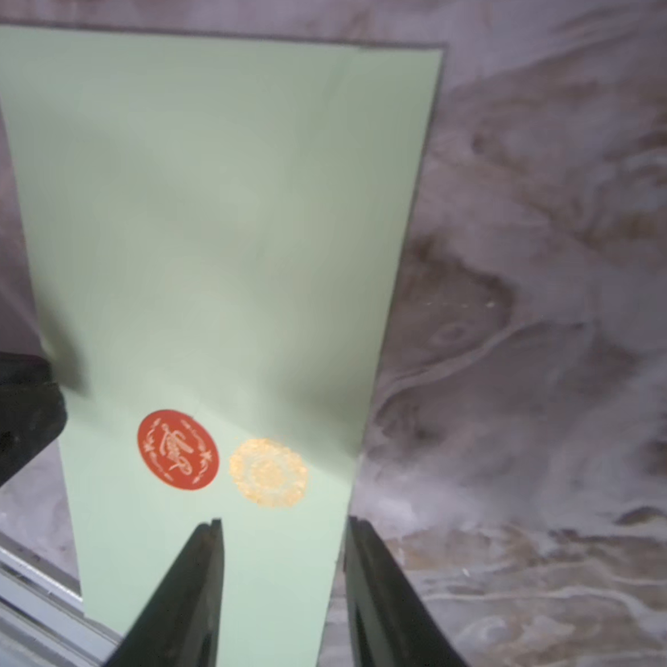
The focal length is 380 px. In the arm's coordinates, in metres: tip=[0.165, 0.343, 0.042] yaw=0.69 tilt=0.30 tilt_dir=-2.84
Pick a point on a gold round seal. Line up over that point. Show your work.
Gold round seal: pixel (267, 469)
Going straight down, the gripper lands at: (311, 468)
Offset right in the picture ≈ -0.014 m
Offset up in the picture ≈ -0.004 m
Picture right, in the arm's axes = (cos(yaw), sin(yaw)) = (cos(0.69), sin(0.69)) = (0.771, 0.637)
Picture up, in the arm's axes = (-sin(yaw), cos(yaw)) = (-0.637, 0.771)
Move = offset right × picture right + offset up × picture up = -0.014 × (0.771, 0.637) + (-0.004) × (-0.637, 0.771) = (-0.008, -0.012) m
Goal = tip + move = (0.165, 0.343) + (-0.008, -0.012) = (0.157, 0.331) m
Length of the move = √((-0.008)² + (-0.012)²) = 0.014 m
Lined up to begin with (within 0.02 m)? 0.014 < 0.02, so yes
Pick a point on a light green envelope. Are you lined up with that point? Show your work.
Light green envelope: pixel (218, 163)
Going straight down, the gripper lands at: (311, 468)
Offset right in the picture ≈ -0.024 m
Offset up in the picture ≈ 0.082 m
Picture right, in the arm's axes = (cos(yaw), sin(yaw)) = (cos(0.69), sin(0.69)) = (0.771, 0.637)
Picture up, in the arm's axes = (-sin(yaw), cos(yaw)) = (-0.637, 0.771)
Move = offset right × picture right + offset up × picture up = -0.024 × (0.771, 0.637) + 0.082 × (-0.637, 0.771) = (-0.071, 0.048) m
Goal = tip + move = (0.165, 0.343) + (-0.071, 0.048) = (0.094, 0.391) m
Length of the move = √((-0.071)² + 0.048²) = 0.086 m
Lined up (within 0.02 m)? 0.086 ≥ 0.02, so no
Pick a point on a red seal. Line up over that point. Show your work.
Red seal: pixel (176, 445)
Going straight down, the gripper lands at: (311, 468)
Offset right in the picture ≈ -0.046 m
Offset up in the picture ≈ -0.001 m
Picture right, in the arm's axes = (cos(yaw), sin(yaw)) = (cos(0.69), sin(0.69)) = (0.771, 0.637)
Picture up, in the arm's axes = (-sin(yaw), cos(yaw)) = (-0.637, 0.771)
Move = offset right × picture right + offset up × picture up = -0.046 × (0.771, 0.637) + (-0.001) × (-0.637, 0.771) = (-0.035, -0.030) m
Goal = tip + move = (0.165, 0.343) + (-0.035, -0.030) = (0.130, 0.313) m
Length of the move = √((-0.035)² + (-0.030)²) = 0.046 m
Lined up to begin with (within 0.02 m)? 0.046 ≥ 0.02, so no
